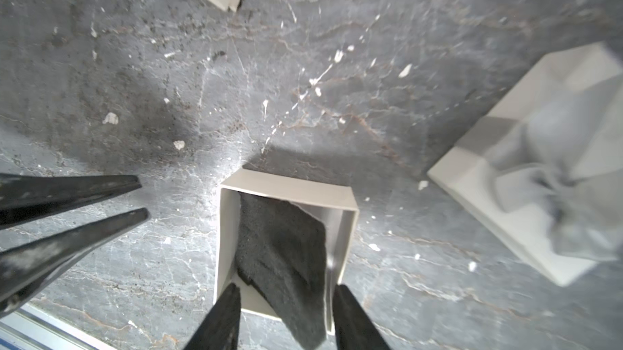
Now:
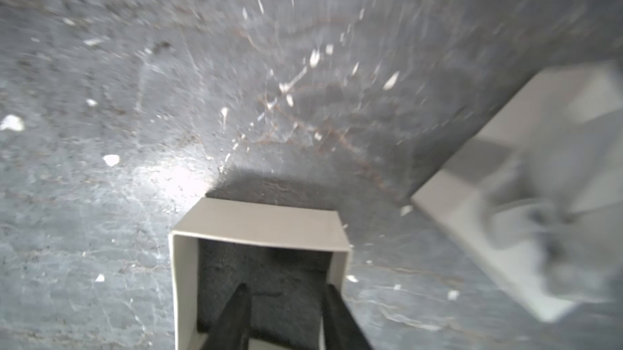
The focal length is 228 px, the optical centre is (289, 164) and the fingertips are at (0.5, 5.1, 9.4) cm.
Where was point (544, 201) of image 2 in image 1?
[546, 165]
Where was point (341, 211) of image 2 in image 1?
[363, 186]
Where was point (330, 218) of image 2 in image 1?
[345, 188]
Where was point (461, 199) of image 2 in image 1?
[467, 167]
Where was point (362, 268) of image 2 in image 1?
[383, 238]
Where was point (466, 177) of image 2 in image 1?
[474, 150]
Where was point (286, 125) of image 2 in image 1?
[315, 113]
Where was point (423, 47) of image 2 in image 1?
[434, 40]
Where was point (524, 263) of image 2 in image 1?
[534, 227]
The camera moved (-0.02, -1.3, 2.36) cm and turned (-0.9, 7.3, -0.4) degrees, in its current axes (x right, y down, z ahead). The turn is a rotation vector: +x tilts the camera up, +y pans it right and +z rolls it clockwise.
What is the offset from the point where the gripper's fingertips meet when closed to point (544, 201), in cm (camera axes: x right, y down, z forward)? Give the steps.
Same point in image 1: (546, 165)
Lens distortion: small
Without the rotation = (546, 165) rotated by (0.9, -7.3, 0.4) degrees = (488, 163)
Parallax in x = 488 − 544 = -56 px
Pixels from centre = 488 − 289 = 199 px
Depth = (focal length × move right − pixels from centre × move ahead) ÷ parallax = (228 × (-0.02) − 199 × 2.36) ÷ (-56) = (-4.56 − 469.64) ÷ (-56) = -474.2 ÷ (-56) = 8.5 cm
Right of the camera = (x − centre x) × depth ÷ focal length = (544 − 289) × 8.5 ÷ 228 = 9.5 cm
Down from the camera = (y − centre y) × depth ÷ focal length = (201 − 164) × 8.5 ÷ 228 = 1.4 cm
Offset = (right, down, depth) − fingertips = (9.5, 1.4, 8.5) − (0.5, 5.1, 9.4) = (9.0, -3.7, -0.9) cm
Between the fingers? no
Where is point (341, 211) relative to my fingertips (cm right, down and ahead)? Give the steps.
Same point in image 1: (363, 186)
Lens distortion: small
Without the rotation = (363, 186) rotated by (0.9, -7.3, 0.4) degrees = (332, 182)
Parallax in y = 182 − 211 = -29 px
Pixels from centre = 182 − 164 = 18 px
Depth = (focal length × move down − pixels from centre × move ahead) ÷ parallax = (228 × (-1.3) − 18 × 2.36) ÷ (-29) = (-296.4 − 42.48) ÷ (-29) = -338.88 ÷ (-29) = 11.7 cm
Right of the camera = (x − centre x) × depth ÷ focal length = (341 − 289) × 11.7 ÷ 228 = 2.7 cm
Down from the camera = (y − centre y) × depth ÷ focal length = (211 − 164) × 11.7 ÷ 228 = 2.4 cm
Offset = (right, down, depth) − fingertips = (2.7, 2.4, 11.7) − (0.5, 5.1, 9.4) = (2.2, -2.7, 2.3) cm
Between the fingers? no
